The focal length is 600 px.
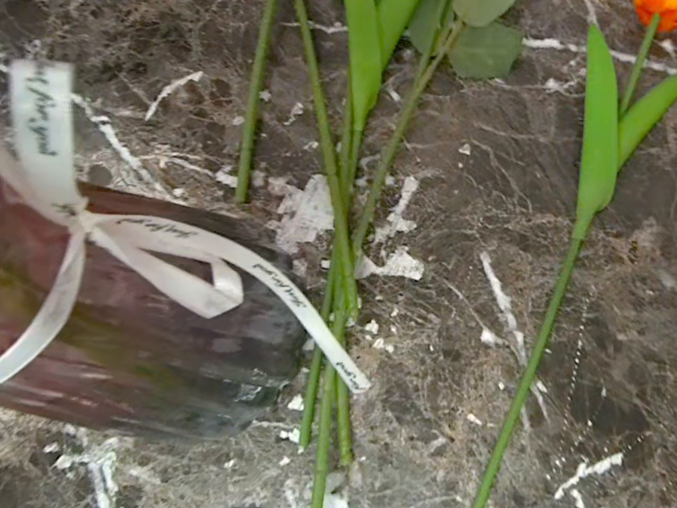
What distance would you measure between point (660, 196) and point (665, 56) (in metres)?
0.081

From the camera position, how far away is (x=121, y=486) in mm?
350

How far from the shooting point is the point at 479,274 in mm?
318

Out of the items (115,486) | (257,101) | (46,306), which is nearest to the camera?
(46,306)

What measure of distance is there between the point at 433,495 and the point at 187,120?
246 millimetres

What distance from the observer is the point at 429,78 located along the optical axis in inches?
13.57

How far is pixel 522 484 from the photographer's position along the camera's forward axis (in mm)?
291

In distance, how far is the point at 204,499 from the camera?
336 millimetres

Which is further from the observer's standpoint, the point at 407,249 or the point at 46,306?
the point at 407,249

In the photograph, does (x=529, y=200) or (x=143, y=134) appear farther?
(x=143, y=134)

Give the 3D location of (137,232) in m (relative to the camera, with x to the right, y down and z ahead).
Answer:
(-0.060, -0.007, 0.209)

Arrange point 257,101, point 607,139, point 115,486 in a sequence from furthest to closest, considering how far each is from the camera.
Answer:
point 257,101
point 115,486
point 607,139

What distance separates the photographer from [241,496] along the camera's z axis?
1.087 ft

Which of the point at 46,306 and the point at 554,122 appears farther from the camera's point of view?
the point at 554,122

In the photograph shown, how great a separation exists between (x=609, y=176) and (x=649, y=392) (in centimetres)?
10.5

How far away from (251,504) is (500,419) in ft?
0.430

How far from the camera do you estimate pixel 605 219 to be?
0.304 meters

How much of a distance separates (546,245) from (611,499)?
0.396ft

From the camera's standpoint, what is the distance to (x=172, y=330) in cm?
22.7

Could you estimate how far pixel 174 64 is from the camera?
1.308ft

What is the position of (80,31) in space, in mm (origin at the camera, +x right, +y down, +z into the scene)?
(-159, -135, 423)

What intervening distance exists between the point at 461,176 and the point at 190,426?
0.578 ft

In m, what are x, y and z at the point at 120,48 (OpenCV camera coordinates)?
(-0.131, -0.123, 0.412)
